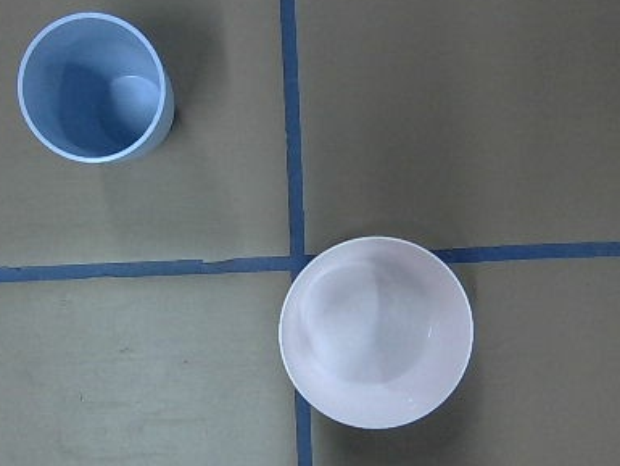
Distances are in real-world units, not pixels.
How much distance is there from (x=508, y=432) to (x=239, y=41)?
322 millimetres

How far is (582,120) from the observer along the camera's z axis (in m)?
0.510

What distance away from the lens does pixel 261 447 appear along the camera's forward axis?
0.510 meters

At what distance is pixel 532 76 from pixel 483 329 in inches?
6.76

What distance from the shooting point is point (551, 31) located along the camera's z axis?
506 millimetres

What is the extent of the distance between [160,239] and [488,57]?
0.250 m

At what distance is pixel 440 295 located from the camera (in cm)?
48.6

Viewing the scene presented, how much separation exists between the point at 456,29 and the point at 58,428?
14.98 inches

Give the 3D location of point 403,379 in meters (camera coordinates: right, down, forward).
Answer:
(0.062, 0.098, 0.504)

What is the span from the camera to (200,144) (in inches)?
19.71

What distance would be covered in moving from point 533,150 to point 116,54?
280mm

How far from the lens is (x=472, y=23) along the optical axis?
50.4cm

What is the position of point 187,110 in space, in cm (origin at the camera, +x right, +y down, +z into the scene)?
(-8.2, -8.2, 50.0)

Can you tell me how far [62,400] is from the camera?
0.503 m

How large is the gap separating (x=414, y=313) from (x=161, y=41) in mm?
249

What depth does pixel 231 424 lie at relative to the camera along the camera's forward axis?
50.9 cm

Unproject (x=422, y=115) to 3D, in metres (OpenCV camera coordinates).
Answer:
(0.075, -0.078, 0.506)

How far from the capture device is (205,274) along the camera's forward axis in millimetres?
504
